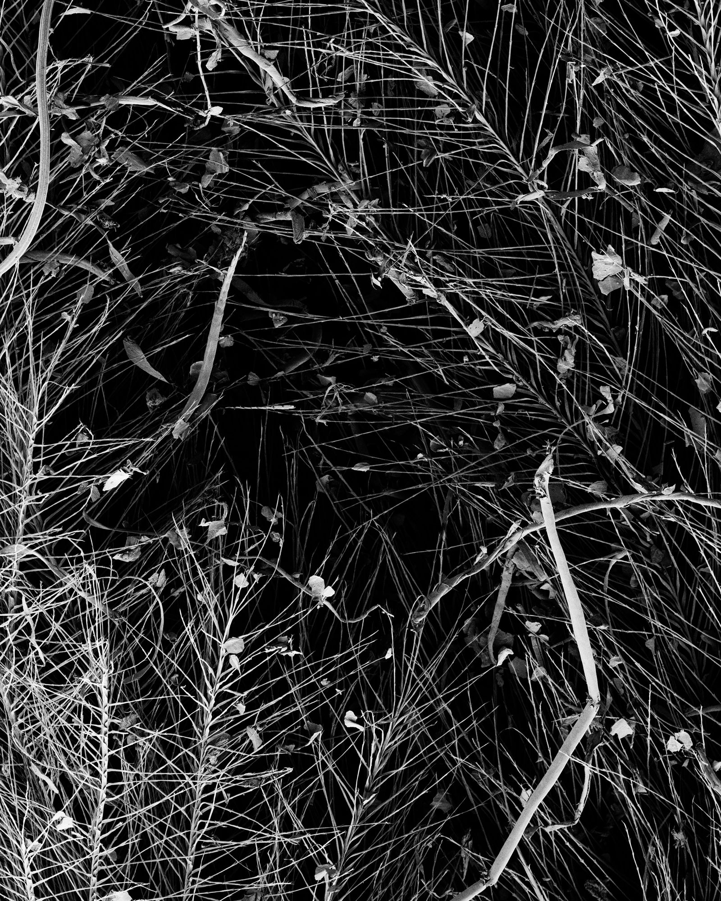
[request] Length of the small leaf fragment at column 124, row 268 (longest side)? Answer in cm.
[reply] Approx. 4.2 centimeters.
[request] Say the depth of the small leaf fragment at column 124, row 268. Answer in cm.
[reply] Approx. 77.3 centimeters.
